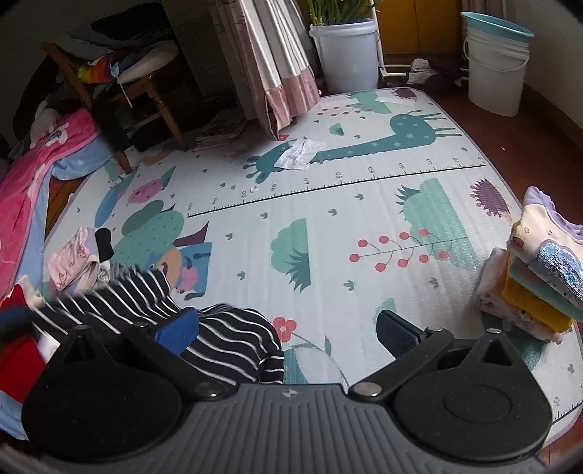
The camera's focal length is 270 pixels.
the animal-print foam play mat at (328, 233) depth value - 65.9 centimetres
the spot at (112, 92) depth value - 86.2 centimetres
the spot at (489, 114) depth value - 84.0 centimetres
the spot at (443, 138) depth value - 78.0 centimetres
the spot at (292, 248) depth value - 65.7 centimetres
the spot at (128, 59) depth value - 81.1 centimetres
